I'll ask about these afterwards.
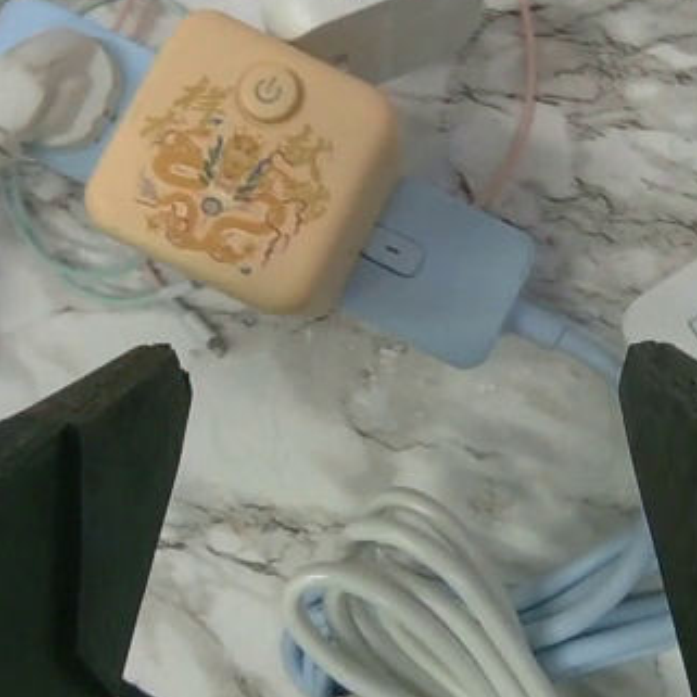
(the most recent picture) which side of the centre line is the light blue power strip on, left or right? left
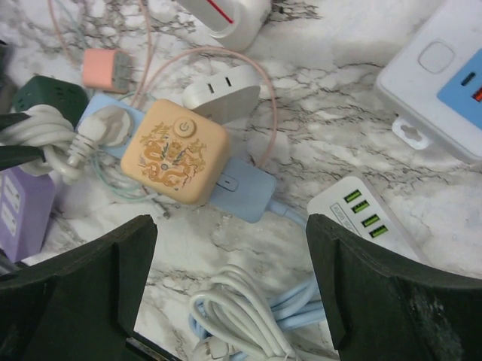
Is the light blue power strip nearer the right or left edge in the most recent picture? left
